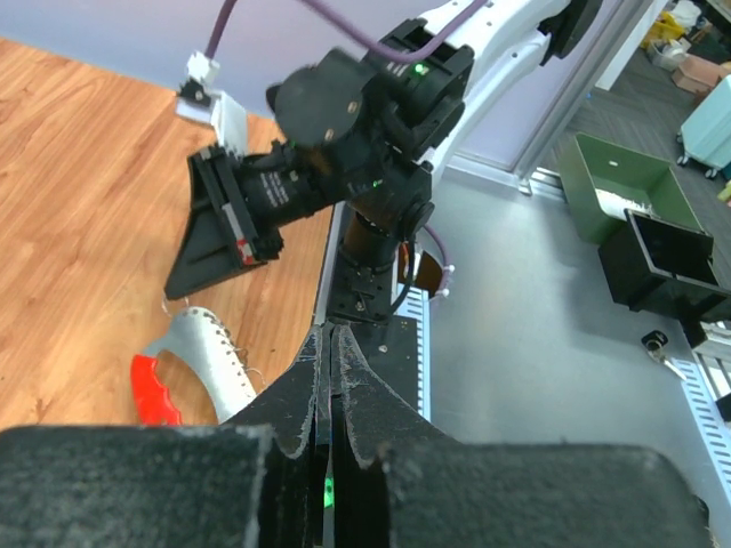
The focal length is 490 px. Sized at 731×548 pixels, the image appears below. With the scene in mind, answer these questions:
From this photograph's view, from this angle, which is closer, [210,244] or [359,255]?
[210,244]

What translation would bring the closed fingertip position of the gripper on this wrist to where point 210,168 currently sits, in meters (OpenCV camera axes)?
(-0.109, -0.100, 0.226)

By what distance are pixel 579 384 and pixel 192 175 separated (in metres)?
0.478

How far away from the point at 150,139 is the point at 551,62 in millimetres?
566

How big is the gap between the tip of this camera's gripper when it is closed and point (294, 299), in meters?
0.389

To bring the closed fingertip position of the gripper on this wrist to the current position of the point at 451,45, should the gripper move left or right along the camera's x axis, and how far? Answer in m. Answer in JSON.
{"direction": "right", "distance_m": 0.075}

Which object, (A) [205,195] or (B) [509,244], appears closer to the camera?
(A) [205,195]

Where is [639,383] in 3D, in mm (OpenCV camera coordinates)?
(329, 132, 612)

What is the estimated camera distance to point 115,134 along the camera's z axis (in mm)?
614

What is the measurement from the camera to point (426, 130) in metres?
0.366

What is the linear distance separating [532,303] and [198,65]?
1.587ft

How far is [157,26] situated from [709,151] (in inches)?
138.58

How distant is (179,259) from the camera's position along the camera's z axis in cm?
40.1

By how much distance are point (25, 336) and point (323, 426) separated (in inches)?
17.49

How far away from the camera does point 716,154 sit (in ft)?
10.528

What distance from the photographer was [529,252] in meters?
0.717

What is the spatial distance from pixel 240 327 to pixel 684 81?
4.961m

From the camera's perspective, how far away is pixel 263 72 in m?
0.761

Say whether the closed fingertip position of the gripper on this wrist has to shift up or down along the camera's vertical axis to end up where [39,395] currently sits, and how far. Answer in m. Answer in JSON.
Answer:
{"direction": "down", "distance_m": 0.081}

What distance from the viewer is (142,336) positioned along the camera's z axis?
1.467 ft

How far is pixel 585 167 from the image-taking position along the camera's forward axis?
0.803 meters

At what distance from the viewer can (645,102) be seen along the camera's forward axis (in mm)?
3826

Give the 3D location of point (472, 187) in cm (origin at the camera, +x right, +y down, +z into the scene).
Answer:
(16.6, -13.5, 78.7)

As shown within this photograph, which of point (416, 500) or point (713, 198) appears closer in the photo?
point (416, 500)

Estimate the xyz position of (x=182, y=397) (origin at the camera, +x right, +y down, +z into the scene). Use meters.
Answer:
(-0.161, 0.109, 0.421)

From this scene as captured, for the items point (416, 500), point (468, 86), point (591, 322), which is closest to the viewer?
point (416, 500)

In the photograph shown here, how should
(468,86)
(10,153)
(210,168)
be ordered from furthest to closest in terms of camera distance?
(10,153) → (468,86) → (210,168)
